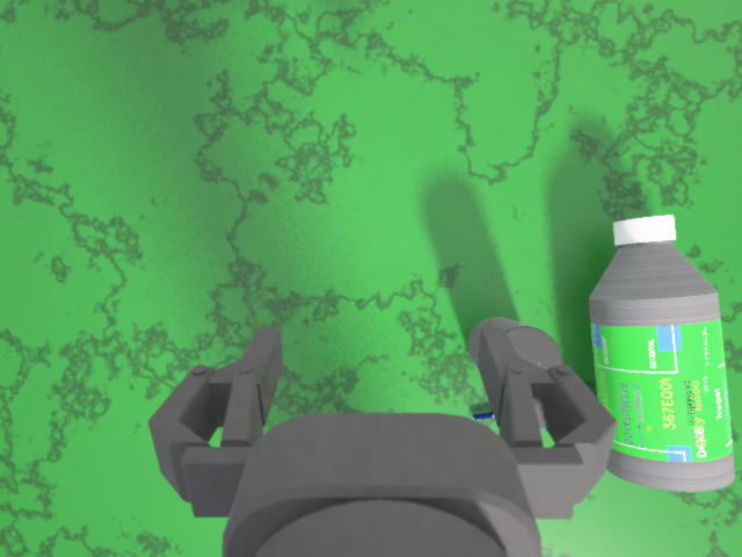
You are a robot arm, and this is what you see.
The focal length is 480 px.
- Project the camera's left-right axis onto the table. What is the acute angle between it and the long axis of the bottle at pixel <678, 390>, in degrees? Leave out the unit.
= 85
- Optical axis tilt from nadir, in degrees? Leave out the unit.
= 2
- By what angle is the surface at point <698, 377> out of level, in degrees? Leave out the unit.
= 7
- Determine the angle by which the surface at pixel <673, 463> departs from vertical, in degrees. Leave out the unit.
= 68
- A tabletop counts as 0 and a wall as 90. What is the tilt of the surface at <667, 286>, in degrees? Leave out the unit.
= 35
